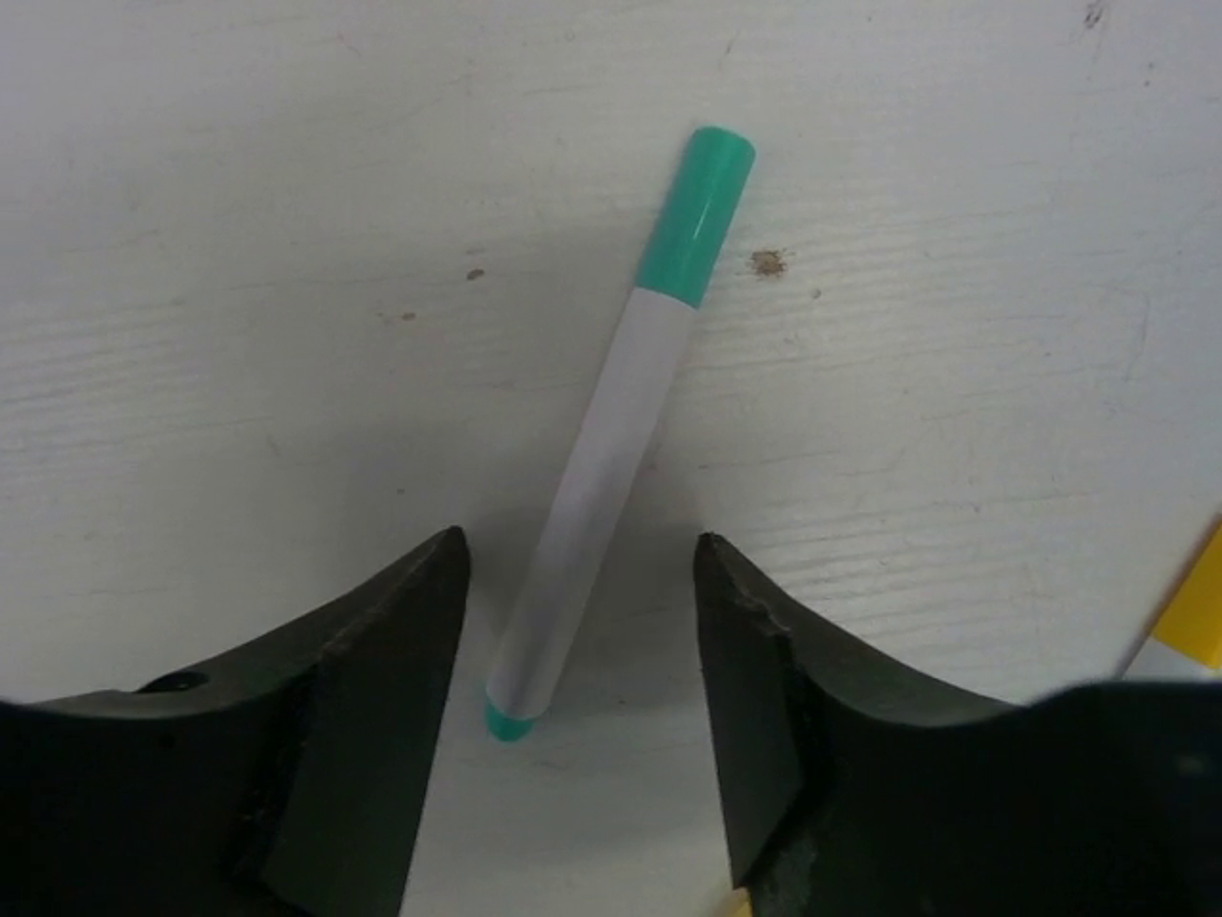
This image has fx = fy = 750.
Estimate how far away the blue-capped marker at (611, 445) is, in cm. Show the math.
Real size ≈ 12.5 cm
Endpoints: (504, 738), (727, 130)
Size in the image = √((727 - 504)² + (738 - 130)²) = 648 px
Depth = focal length × real size / size in the image = 750 × 12.5 / 648 = 14.5 cm
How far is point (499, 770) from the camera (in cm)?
16.0
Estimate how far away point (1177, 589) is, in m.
0.155
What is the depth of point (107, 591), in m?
0.151
